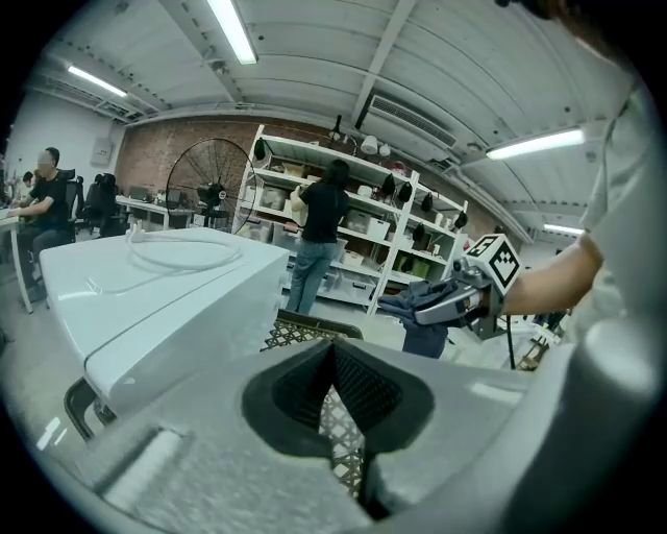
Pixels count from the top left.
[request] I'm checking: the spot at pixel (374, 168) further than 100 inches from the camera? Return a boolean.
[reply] False
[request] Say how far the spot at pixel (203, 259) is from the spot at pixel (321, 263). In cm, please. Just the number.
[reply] 121.8
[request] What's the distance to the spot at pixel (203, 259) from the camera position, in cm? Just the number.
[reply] 20.5
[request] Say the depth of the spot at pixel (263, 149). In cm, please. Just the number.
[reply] 140.9
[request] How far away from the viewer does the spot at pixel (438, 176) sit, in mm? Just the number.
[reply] 2280
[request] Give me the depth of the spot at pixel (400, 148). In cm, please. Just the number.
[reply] 202.4
